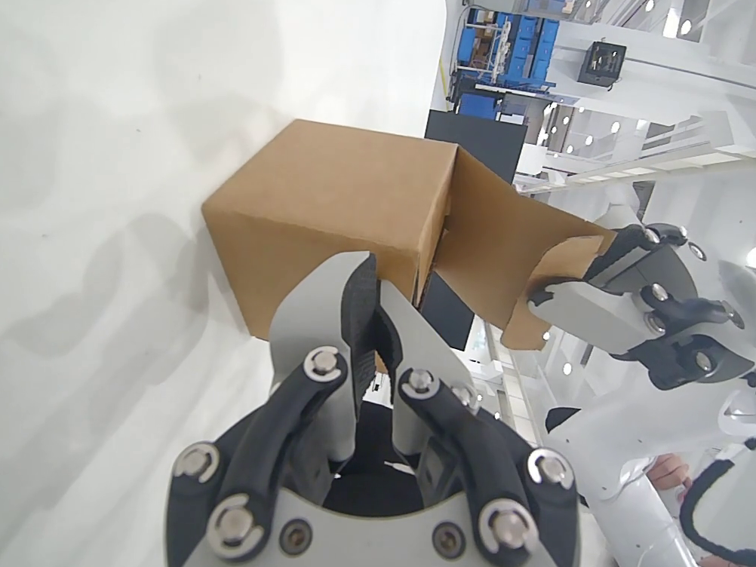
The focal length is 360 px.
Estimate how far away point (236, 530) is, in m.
0.06
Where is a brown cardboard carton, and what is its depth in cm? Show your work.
Position in the image: (321, 191)
Opposite edges: (207, 226), (608, 243)
Apparent size = √((608 − 207)² + (243 − 226)²) = 401 px
Physical size ≈ 16.0 cm
Distance = focal length × physical size ÷ apparent size = 360 × 16.0 ÷ 401 = 14.4 cm
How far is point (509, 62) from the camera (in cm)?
589.1
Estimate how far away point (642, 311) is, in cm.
14.8
